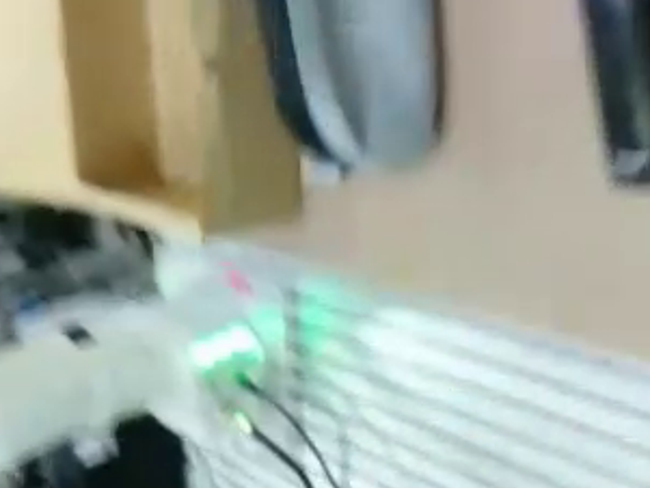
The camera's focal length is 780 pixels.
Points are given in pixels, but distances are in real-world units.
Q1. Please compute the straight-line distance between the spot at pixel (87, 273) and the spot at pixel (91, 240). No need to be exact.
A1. 11 cm

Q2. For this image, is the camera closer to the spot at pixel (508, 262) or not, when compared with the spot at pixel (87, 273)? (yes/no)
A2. Yes

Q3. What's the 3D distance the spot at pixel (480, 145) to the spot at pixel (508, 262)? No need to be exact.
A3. 7 cm

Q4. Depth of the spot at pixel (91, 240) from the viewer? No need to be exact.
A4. 248 cm

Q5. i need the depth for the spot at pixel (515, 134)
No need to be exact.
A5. 42 cm

